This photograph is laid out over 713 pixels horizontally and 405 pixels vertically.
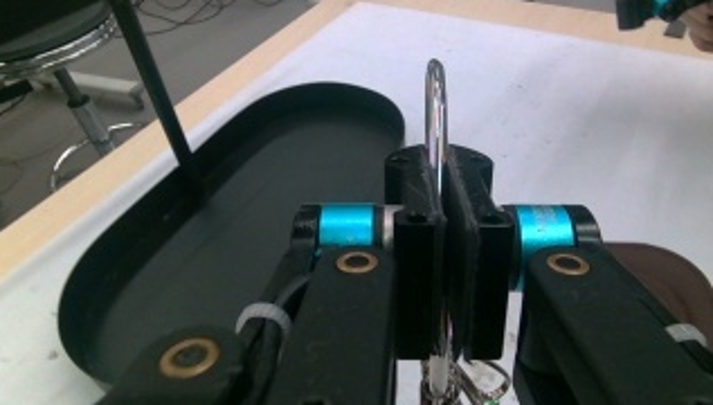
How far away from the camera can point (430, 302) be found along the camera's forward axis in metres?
0.09

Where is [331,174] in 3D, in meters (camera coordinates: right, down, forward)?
(-0.019, -0.023, 0.404)

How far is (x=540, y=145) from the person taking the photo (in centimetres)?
40.1

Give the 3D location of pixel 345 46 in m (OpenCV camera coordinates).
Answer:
(-0.012, -0.182, 0.561)

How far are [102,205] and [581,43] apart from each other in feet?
1.63

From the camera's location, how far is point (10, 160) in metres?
1.57

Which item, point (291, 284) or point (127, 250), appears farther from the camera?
point (127, 250)

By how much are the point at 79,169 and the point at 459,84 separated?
1323mm

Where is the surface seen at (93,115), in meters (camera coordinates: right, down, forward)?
(-0.621, -0.207, 1.185)

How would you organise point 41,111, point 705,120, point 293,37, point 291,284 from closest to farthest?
point 291,284 < point 705,120 < point 293,37 < point 41,111

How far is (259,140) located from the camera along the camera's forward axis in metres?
0.44

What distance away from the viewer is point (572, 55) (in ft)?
1.63

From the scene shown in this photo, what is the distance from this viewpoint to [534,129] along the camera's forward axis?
16.37 inches

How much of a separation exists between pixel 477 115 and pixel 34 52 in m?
0.89

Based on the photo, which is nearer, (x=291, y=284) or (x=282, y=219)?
(x=291, y=284)

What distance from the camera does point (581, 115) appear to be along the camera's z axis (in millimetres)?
422

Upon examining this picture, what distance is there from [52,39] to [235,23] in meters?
1.23

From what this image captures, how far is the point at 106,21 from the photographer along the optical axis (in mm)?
1005

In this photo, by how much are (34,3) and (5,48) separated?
0.88 meters

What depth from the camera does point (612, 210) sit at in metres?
0.34

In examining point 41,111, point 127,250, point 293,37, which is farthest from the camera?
point 41,111

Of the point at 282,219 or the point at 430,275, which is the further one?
the point at 282,219

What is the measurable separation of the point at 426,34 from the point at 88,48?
29.64 inches
